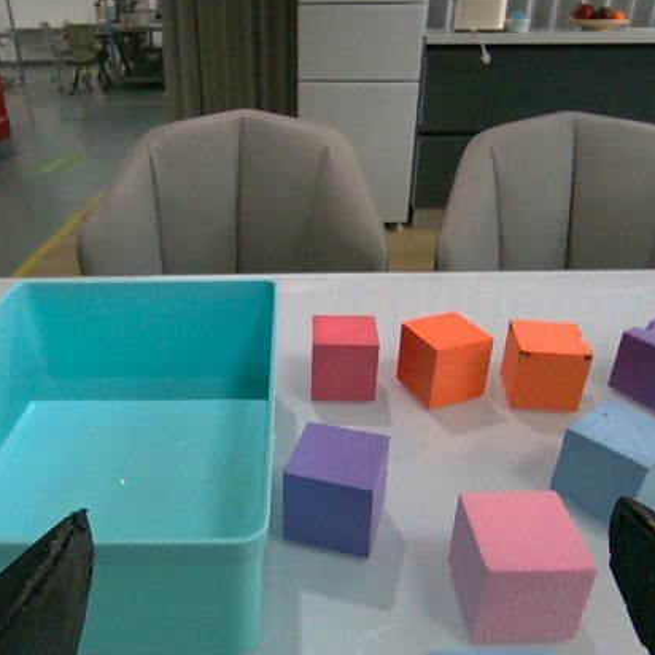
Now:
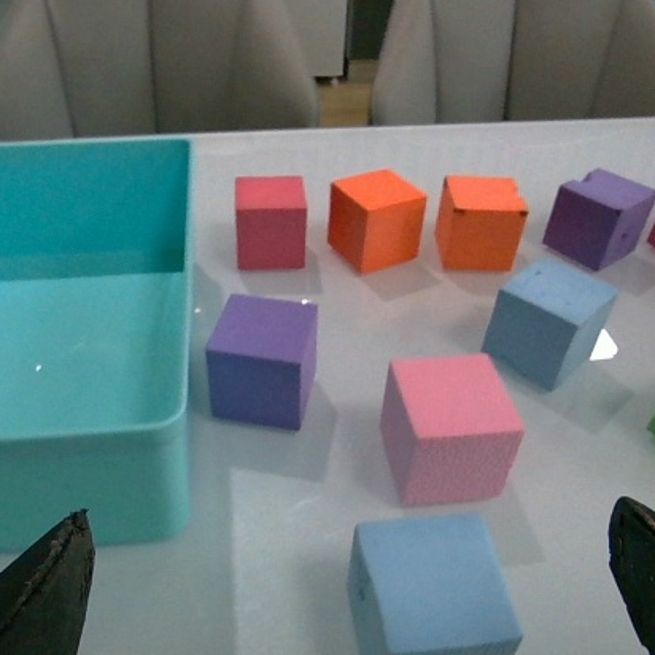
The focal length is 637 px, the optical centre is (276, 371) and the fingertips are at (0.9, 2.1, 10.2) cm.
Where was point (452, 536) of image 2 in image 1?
out of view
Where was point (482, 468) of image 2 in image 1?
[554, 607]
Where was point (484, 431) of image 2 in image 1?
[555, 568]
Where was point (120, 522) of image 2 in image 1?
[193, 636]
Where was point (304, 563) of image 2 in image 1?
out of view
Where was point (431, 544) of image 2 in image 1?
out of view
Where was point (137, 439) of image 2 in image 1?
[216, 553]
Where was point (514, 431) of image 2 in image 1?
[586, 571]
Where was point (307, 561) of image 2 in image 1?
out of view
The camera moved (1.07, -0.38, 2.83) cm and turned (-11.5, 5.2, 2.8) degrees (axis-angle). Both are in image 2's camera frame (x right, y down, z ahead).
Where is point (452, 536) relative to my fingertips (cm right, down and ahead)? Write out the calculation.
Match in image 1: out of view, so can't triangulate
Depth ≈ 28.1 cm
Right of the camera = (x − centre x) × depth ÷ focal length = (452 − 276) × 28.1 ÷ 637 = 7.8 cm
Down from the camera = (y − centre y) × depth ÷ focal length = (536 − 371) × 28.1 ÷ 637 = 7.3 cm
From the fingertips = (right, down, depth) − fingertips = (7.8, 7.3, 28.1) − (0.9, 2.1, 10.2) = (6.9, 5.2, 17.9) cm
Between the fingers? no
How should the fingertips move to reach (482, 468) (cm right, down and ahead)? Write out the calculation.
Match in image 1: (554, 607)
Lens distortion: small, but the shift is too small to rely on once the turn is undone
Depth ≈ 34.8 cm
Right of the camera = (x − centre x) × depth ÷ focal length = (482 − 276) × 34.8 ÷ 637 = 11.3 cm
Down from the camera = (y − centre y) × depth ÷ focal length = (468 − 371) × 34.8 ÷ 637 = 5.3 cm
From the fingertips = (right, down, depth) − fingertips = (11.3, 5.3, 34.8) − (0.9, 2.1, 10.2) = (10.4, 3.2, 24.6) cm
Between the fingers? no
